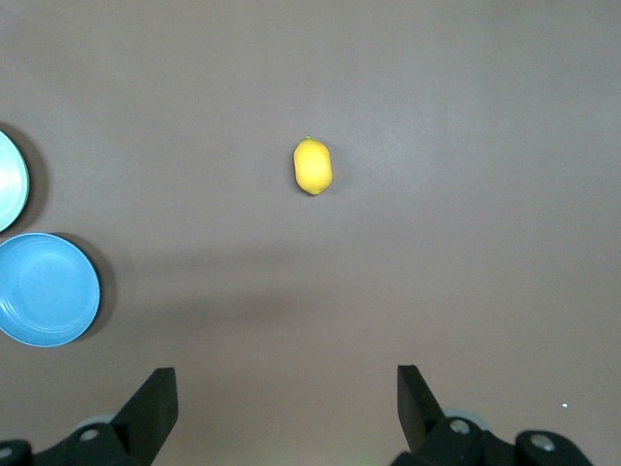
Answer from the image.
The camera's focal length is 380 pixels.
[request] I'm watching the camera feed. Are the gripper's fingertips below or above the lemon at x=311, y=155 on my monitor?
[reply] below
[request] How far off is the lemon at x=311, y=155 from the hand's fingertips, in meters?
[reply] 0.44
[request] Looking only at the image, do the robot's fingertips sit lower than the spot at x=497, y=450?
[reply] no
